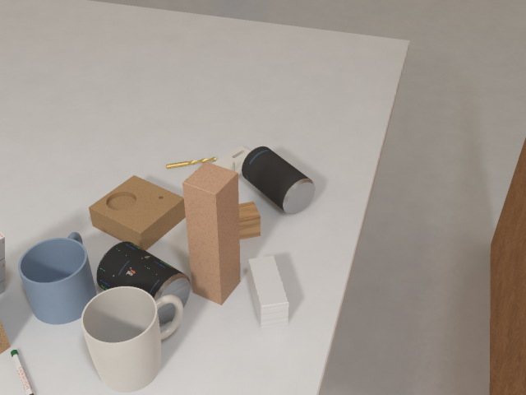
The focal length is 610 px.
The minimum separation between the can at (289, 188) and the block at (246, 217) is 3.7 centimeters.
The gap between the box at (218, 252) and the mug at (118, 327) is 6.4 centimeters.
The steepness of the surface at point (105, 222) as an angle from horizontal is 90°.
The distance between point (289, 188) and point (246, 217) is 8.4 centimeters.
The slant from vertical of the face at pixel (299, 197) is 0°.
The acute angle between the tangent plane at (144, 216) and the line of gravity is 90°.
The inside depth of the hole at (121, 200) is 0.9 centimeters.
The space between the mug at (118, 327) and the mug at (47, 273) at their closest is 6.9 centimeters.
